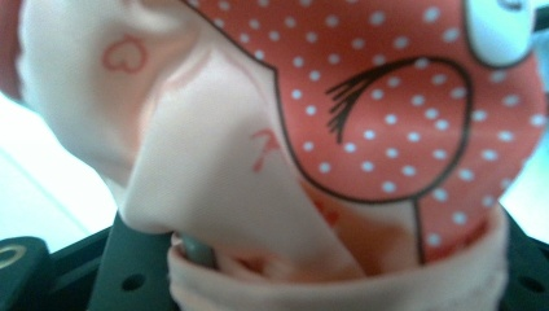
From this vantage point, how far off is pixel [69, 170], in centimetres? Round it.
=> 24
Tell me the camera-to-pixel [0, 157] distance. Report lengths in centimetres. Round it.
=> 23
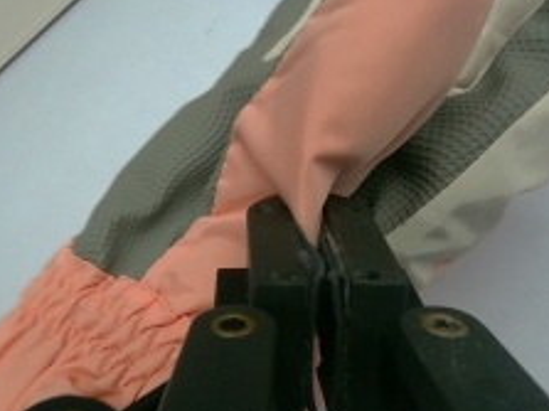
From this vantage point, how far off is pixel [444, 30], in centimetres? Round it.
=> 9
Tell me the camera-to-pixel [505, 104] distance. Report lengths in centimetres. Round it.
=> 10
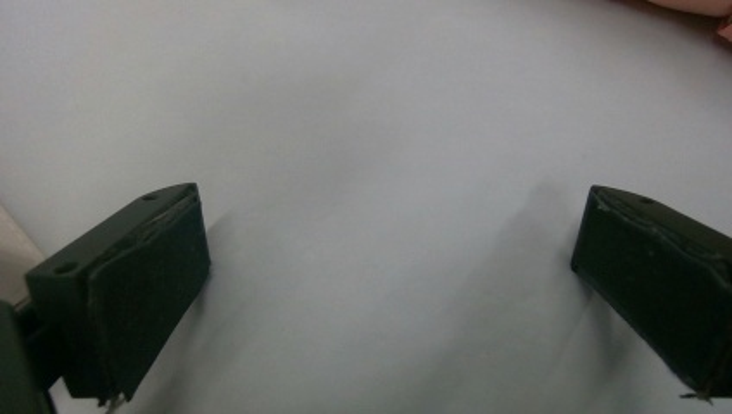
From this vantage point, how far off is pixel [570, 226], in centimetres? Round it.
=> 10
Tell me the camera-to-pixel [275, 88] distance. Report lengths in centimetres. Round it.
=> 12
